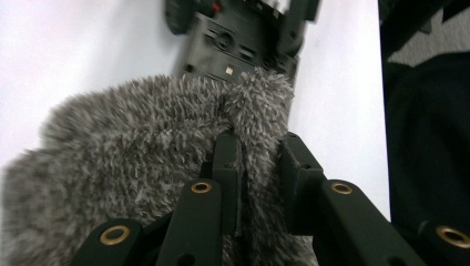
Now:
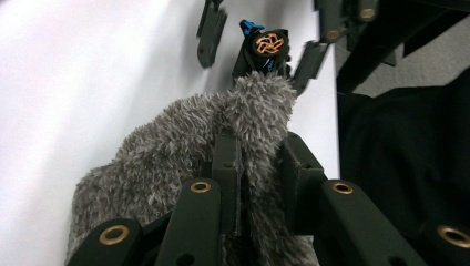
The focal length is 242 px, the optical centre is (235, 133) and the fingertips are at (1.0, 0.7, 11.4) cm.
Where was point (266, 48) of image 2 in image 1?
out of view
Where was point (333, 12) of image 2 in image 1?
out of view
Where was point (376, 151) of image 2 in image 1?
[422, 125]
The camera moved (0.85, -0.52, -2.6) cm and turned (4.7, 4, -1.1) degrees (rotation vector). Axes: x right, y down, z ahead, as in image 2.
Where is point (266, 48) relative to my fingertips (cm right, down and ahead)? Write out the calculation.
In image 1: out of view, so can't triangulate
Depth by eye ≈ 14.2 cm
Right of the camera = (x - centre x) · depth / focal length = (266 - 235) · 14.2 / 242 = 1.8 cm
Down from the camera = (y - centre y) · depth / focal length = (48 - 133) · 14.2 / 242 = -5.0 cm
From the fingertips = (right, down, depth) - fingertips = (1.8, -5.0, 14.2) - (1.0, 0.7, 11.4) = (0.8, -5.7, 2.8) cm
Between the fingers? no
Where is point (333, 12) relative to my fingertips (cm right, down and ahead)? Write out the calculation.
In image 1: out of view, so can't triangulate
Depth by eye ≈ 14.4 cm
Right of the camera = (x - centre x) · depth / focal length = (333 - 235) · 14.4 / 242 = 5.8 cm
Down from the camera = (y - centre y) · depth / focal length = (12 - 133) · 14.4 / 242 = -7.2 cm
From the fingertips = (right, down, depth) - fingertips = (5.8, -7.2, 14.4) - (1.0, 0.7, 11.4) = (4.8, -7.9, 3.0) cm
Between the fingers? no
